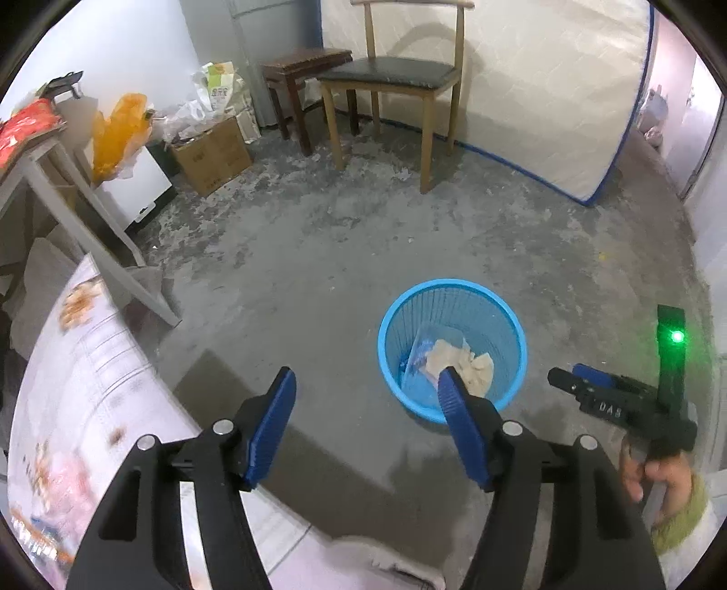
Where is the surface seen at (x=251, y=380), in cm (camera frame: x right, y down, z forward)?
(-27.8, 18.6, 63.6)

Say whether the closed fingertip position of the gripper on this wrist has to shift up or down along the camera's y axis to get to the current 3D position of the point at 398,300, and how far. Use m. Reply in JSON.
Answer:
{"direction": "up", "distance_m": 0.043}

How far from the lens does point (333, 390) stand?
2.015 feet

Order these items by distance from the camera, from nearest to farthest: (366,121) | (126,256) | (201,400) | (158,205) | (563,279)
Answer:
(201,400)
(563,279)
(126,256)
(158,205)
(366,121)

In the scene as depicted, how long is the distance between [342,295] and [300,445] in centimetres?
39.2

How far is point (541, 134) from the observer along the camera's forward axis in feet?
2.55

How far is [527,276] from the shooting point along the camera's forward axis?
721 millimetres

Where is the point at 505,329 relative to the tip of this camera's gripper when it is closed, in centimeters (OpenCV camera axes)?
(26.0, 0.9, 33.3)

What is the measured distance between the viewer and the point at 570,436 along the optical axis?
19.39 inches

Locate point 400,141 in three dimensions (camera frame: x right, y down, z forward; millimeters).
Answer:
(167, -740, 1102)

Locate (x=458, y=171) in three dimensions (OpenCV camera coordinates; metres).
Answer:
(0.374, -0.528, 0.972)

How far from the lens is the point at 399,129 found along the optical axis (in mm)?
1163

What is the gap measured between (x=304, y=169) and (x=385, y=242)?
0.54 metres

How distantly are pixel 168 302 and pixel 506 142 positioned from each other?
4.678 feet

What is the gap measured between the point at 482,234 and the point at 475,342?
1.342ft

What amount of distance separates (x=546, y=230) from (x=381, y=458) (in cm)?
88.6

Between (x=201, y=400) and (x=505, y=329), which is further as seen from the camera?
(x=201, y=400)

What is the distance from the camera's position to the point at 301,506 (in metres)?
0.48

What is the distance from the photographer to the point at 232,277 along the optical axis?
31.50 inches

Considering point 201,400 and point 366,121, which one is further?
point 366,121

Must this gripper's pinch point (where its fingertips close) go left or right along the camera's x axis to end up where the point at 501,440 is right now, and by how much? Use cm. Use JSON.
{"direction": "right", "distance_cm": 4.2}

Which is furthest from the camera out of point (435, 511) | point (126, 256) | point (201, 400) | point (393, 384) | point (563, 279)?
point (126, 256)

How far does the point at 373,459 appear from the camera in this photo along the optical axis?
0.53 meters

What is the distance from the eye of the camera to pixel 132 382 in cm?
17.5

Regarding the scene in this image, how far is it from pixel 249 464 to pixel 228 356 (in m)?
0.69

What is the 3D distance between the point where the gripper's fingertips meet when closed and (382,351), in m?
0.31

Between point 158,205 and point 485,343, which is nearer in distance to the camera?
point 485,343
